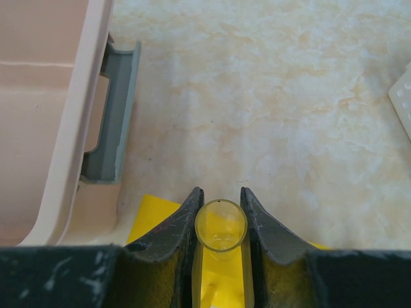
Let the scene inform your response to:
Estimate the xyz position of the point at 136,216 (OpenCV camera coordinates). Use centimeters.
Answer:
(-7.0, 6.4, 29.2)

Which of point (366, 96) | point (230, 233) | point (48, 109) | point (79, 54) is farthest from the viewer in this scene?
point (48, 109)

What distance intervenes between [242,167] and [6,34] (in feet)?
0.846

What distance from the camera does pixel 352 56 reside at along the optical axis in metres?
0.338

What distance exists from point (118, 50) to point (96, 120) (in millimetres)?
61

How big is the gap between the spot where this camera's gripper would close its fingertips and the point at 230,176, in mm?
154

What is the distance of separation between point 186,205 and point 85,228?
0.153m

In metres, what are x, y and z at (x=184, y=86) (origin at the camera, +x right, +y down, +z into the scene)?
(-0.025, -0.082, 0.340)

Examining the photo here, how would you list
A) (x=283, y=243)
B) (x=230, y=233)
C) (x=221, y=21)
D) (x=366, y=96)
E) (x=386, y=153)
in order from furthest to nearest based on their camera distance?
(x=221, y=21), (x=366, y=96), (x=386, y=153), (x=230, y=233), (x=283, y=243)

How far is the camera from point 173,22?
372 millimetres

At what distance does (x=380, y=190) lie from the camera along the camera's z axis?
0.283 m

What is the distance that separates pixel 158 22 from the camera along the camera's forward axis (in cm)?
37.3

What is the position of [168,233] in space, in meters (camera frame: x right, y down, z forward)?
(-0.011, 0.025, 0.088)

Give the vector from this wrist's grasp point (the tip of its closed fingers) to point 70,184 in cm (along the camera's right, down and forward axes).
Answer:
(-8.6, -0.4, 1.4)

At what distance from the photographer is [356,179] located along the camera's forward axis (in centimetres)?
29.0

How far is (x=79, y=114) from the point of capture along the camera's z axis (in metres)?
0.174

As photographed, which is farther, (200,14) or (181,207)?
(200,14)

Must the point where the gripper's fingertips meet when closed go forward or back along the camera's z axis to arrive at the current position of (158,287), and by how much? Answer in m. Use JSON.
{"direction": "back", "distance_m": 0.096}

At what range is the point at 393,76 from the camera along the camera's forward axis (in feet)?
1.064

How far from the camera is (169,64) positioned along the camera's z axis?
352mm

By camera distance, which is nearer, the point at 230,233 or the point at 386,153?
the point at 230,233

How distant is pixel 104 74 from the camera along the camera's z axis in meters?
0.209

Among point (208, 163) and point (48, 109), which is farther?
point (48, 109)

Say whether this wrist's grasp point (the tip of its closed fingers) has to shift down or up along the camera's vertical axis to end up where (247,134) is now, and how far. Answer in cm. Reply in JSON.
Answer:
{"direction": "up", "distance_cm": 4.3}

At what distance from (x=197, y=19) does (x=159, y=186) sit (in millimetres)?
227

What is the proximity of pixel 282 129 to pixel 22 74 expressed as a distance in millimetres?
298

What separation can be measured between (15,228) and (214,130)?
0.229 m
